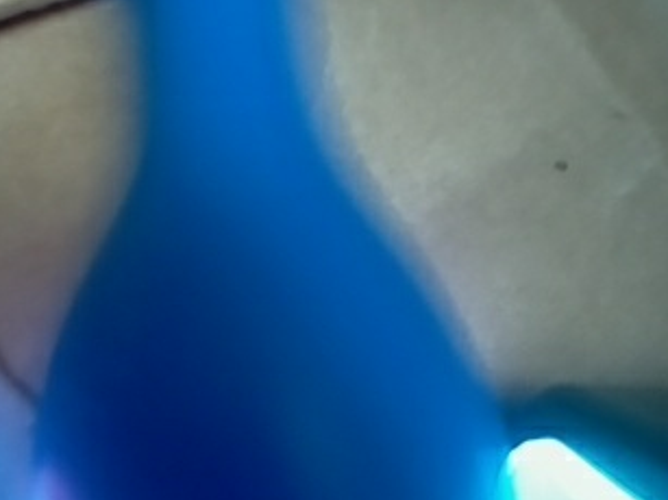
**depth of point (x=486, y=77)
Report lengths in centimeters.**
8.7 centimeters

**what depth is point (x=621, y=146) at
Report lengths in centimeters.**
9.1 centimeters

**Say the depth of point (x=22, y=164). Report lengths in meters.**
0.075 meters

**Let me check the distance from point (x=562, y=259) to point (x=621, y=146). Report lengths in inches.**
0.6 inches

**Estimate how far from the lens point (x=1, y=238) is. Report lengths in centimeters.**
7.4 centimeters

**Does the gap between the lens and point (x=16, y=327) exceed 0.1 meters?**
No

